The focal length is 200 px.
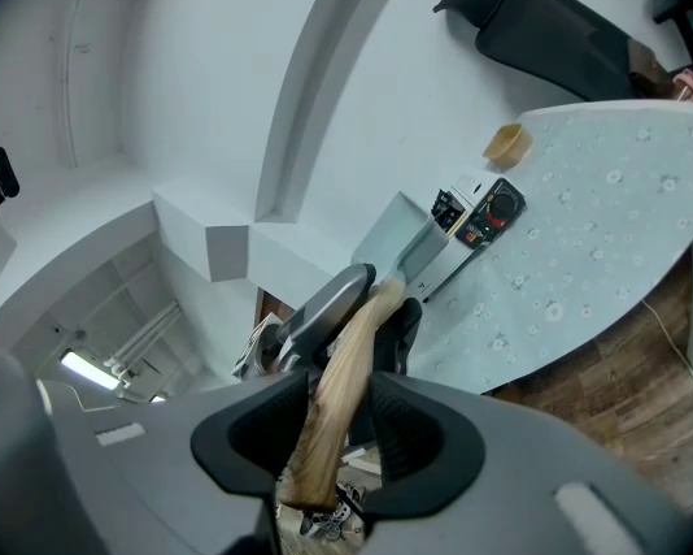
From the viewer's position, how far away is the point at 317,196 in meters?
0.853

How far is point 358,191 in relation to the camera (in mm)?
778

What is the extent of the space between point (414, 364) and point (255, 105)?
0.937m

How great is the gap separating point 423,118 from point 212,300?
6.867 feet

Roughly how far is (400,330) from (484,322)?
194 mm

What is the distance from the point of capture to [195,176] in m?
0.800

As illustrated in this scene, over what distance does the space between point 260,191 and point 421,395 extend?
35.78 inches

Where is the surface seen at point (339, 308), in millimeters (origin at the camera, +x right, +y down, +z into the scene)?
(-5, 20, 124)

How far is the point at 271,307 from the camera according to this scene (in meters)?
1.576

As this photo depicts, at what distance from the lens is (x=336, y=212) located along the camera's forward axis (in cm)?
86.7

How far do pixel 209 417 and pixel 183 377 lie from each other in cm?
524.0

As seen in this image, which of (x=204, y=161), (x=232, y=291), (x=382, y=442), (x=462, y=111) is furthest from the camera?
(x=232, y=291)

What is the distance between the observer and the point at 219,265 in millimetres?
931

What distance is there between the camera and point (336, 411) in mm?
92

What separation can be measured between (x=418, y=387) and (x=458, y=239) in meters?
0.334

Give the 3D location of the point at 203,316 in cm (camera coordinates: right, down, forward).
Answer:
(-176.5, 48.6, 204.9)

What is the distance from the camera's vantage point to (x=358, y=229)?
2.896 feet

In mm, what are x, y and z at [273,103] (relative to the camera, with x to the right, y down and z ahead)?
(-245, -602, 515)

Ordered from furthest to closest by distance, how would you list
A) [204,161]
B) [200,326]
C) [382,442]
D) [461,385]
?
1. [200,326]
2. [204,161]
3. [461,385]
4. [382,442]

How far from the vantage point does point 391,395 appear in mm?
84

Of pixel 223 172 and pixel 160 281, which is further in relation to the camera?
pixel 160 281

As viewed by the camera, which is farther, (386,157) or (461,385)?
(386,157)

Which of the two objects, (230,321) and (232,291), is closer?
(232,291)
